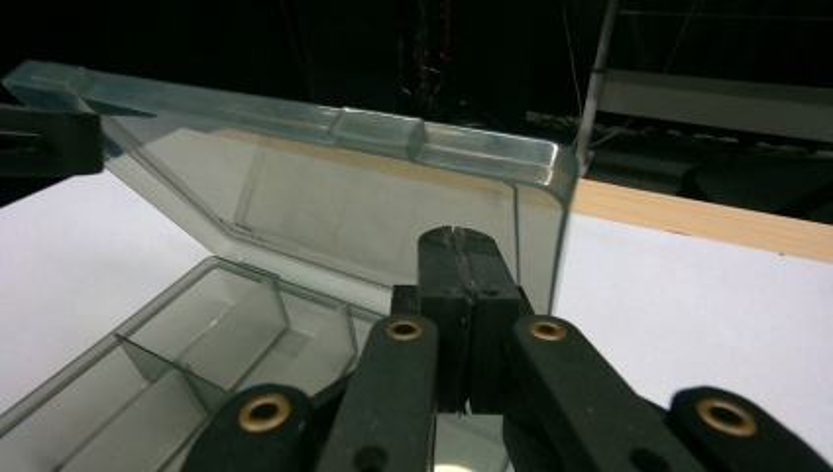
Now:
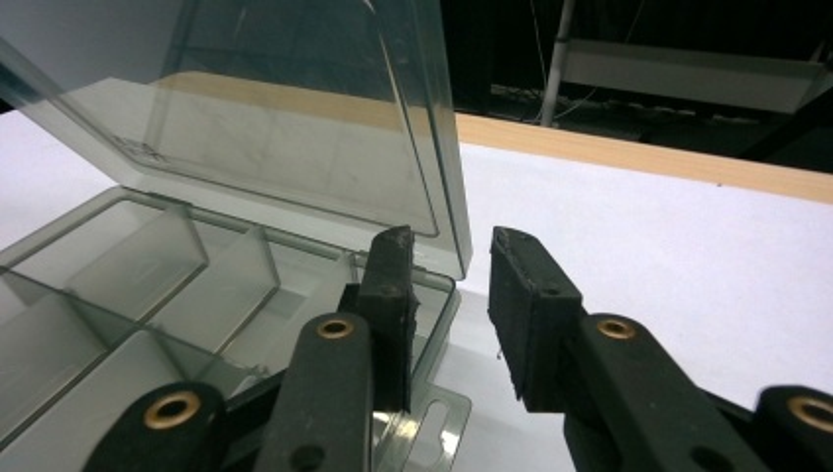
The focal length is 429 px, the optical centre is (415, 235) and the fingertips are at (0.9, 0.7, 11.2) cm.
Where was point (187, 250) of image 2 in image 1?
[276, 322]
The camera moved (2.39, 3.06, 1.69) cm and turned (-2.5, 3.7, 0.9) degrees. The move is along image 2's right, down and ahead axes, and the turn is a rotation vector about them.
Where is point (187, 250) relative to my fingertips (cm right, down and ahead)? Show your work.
Match in image 1: (276, 322)
Lens distortion: small
Without the rotation = (276, 322) rotated by (2.5, -3.7, -0.9) degrees = (247, 307)
Shift in x = 247 - 187 = 60 px
Pixels from centre = 247 - 415 = -168 px
Depth = (focal length * move right - pixels from centre * move ahead) / shift = (429 * 2.39 - (-168) * 1.69) / 60 = (1025.31 - (-283.92)) / 60 = 1309.23 / 60 = 21.8 cm
Right of the camera = (x - centre x) * depth / focal length = (187 - 415) * 21.8 / 429 = -11.6 cm
Down from the camera = (y - centre y) * depth / focal length = (250 - 235) * 21.8 / 429 = 0.8 cm
From the fingertips = (right, down, depth) - fingertips = (-11.6, 0.8, 21.8) - (0.9, 0.7, 11.2) = (-12.5, 0.1, 10.6) cm
Would closing now pinch that exact spot? no
